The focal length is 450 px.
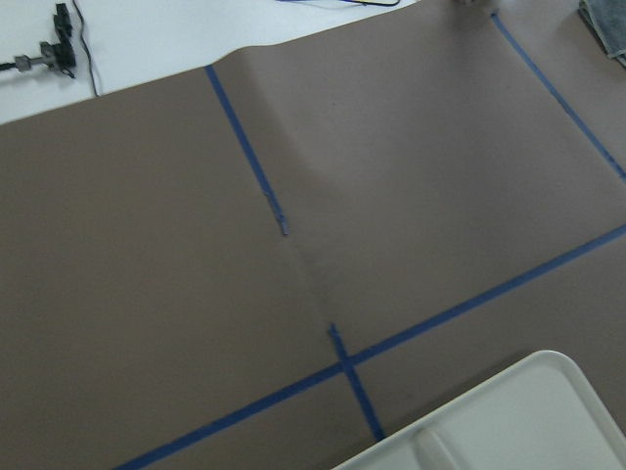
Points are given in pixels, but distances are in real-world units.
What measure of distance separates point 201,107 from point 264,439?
1.258 feet

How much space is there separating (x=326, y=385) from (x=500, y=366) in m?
0.175

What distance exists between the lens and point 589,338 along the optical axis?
46.9 cm

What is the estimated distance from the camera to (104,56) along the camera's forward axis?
0.582m

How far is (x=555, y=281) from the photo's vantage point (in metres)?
0.492

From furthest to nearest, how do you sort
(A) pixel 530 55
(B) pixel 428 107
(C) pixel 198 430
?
(A) pixel 530 55 > (B) pixel 428 107 > (C) pixel 198 430

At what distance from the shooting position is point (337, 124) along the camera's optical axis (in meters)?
0.559

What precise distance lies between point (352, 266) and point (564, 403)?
0.244 m

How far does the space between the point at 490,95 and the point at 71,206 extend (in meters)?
0.526

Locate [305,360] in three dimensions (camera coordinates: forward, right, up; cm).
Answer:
(44.3, -0.8, -12.0)

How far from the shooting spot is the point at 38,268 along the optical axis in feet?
1.520

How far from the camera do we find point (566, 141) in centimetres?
57.1

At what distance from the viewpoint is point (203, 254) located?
481 mm

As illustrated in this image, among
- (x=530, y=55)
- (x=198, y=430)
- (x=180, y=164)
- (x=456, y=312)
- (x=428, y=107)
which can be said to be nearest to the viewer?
(x=198, y=430)

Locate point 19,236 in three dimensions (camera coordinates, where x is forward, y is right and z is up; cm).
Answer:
(47.6, -30.9, 0.1)

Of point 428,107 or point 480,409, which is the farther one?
point 428,107

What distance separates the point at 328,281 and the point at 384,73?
298 mm

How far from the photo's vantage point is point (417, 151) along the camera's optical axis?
0.551 m

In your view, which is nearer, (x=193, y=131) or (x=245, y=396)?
(x=245, y=396)

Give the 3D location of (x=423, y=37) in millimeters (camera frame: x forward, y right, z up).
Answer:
(629, 152, 277)

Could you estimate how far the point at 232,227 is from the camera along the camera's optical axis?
1.623ft

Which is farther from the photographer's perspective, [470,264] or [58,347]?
[470,264]

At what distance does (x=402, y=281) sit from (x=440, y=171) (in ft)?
0.489
